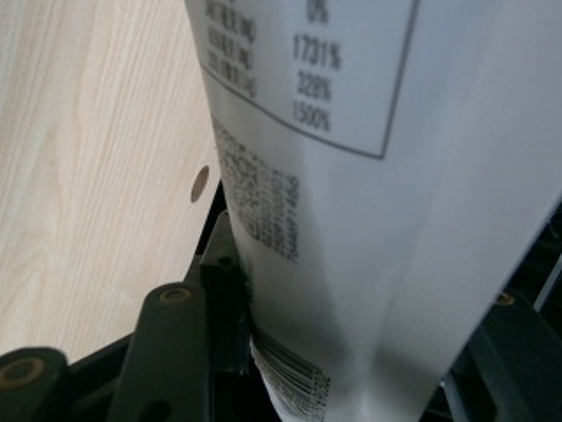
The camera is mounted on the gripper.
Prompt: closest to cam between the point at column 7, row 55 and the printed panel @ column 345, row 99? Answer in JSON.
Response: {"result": "printed panel @ column 345, row 99"}

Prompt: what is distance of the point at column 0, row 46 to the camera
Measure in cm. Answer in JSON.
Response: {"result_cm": 15.2}

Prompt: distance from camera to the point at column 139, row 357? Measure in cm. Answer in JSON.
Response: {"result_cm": 5.9}

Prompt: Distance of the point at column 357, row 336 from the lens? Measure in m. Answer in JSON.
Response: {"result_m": 0.069}

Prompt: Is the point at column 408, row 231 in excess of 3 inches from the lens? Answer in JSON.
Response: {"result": false}

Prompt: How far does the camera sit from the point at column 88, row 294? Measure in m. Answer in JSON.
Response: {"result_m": 0.301}

